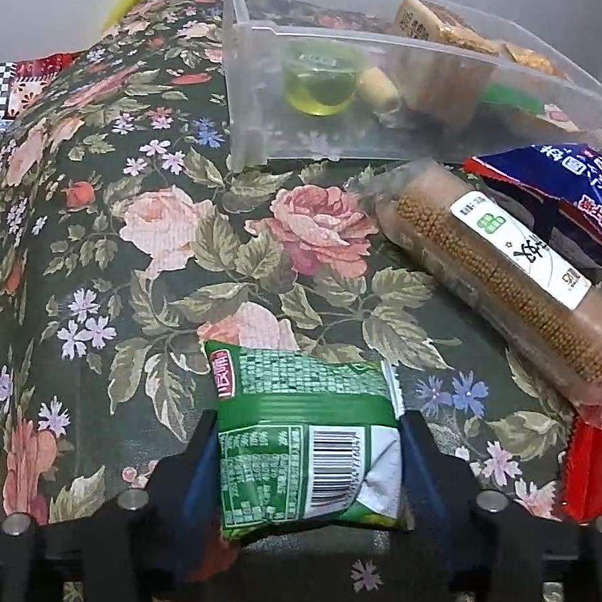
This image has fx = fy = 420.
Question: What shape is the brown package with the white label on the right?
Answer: A long cylinder

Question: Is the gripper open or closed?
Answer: Closed around a packet

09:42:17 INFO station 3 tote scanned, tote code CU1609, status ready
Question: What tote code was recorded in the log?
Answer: CU1609

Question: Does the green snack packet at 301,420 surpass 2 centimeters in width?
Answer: yes

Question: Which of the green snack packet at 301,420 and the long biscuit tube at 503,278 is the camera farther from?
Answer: the long biscuit tube

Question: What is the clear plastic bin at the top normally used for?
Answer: It is used for storing and keeping small items together.

